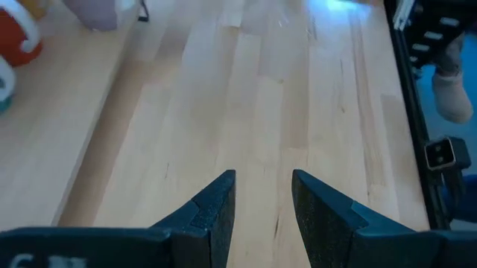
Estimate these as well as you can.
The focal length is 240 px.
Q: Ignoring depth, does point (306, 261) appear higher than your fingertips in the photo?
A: No.
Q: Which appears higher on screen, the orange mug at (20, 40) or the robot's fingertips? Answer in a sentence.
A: In the frame, the orange mug at (20, 40) appears higher than the robot's fingertips.
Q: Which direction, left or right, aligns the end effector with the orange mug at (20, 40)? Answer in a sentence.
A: I'm going with left.
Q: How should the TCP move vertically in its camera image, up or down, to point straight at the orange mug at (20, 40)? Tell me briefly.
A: Up from the camera's view.
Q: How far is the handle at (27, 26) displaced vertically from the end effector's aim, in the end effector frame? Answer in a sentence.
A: Moving 8.4 centimetres up aligns it.
